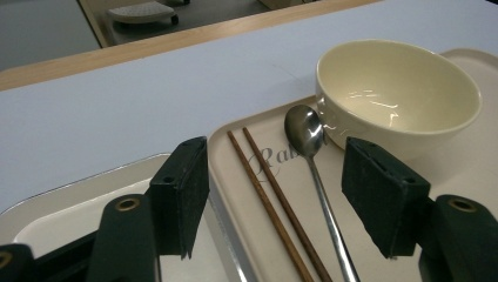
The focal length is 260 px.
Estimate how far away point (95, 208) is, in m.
0.198
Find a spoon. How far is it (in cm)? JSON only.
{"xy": [301, 123], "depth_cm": 22.6}
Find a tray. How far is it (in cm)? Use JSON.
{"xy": [458, 166], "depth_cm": 21.9}
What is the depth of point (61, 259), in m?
0.061
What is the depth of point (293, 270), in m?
0.166
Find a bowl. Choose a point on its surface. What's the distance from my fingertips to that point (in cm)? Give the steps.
Where the fingertips would meet: at (272, 155), depth: about 11.2 cm
Bowl: at (398, 98), depth: about 24.6 cm
Ahead = object depth - fingertip depth = 24.6 - 11.2 = 13.4 cm
Right of the fingertips: about 13.6 cm
Down from the fingertips: about -4.8 cm
Distance = sqrt(ahead^2 + right^2 + down^2) = sqrt(13.4^2 + 13.6^2 + (-4.8)^2) = 19.7 cm
